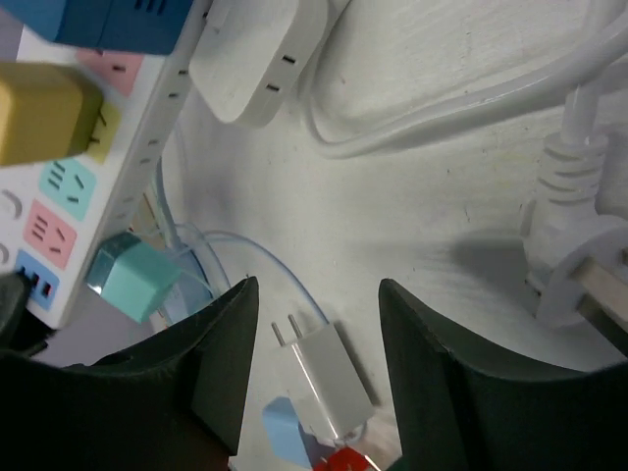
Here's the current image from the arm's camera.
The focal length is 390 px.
how far forward along the tool axis is the white power strip seen at (62, 206) relative to the finger tips
1: 6.1 in
2: 1.3 in
3: 0.6 in
4: 2.9 in
4: 2.9 in
Give the distance from the end effector fingertips to the small white plug seen at (319, 378).
1: 29.9 in
2: 14.2 in
3: 3.2 in
4: 6.8 in
3: 3.2 in
how far left-right is the white power strip seen at (62, 206) relative to the hand
1: 5.8 in to the right
2: 5.8 in to the left
2: 5.8 in to the left
